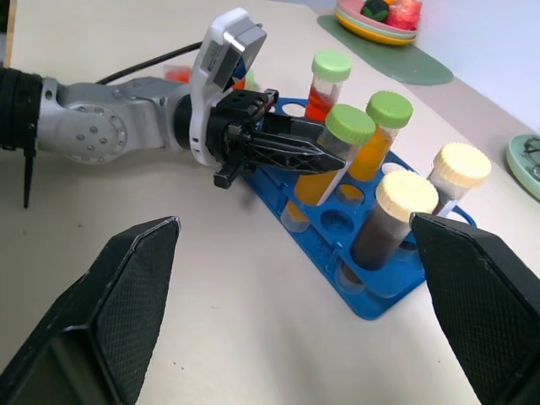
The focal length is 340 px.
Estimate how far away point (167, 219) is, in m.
0.091
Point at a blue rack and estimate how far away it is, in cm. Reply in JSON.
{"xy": [336, 221], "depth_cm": 27.8}
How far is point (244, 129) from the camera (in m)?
0.250
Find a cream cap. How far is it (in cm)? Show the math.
Position in the image: (406, 193)
Edge pixels: (381, 181), (431, 211)
Size in the image = sqrt((431 - 381)**2 + (211 - 181)**2) = 58 px
Physical size ~ 3.5 cm
Distance = focal length * physical size / size in the image = 340 * 3.5 / 58 = 20.5 cm
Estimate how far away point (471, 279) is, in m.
0.072
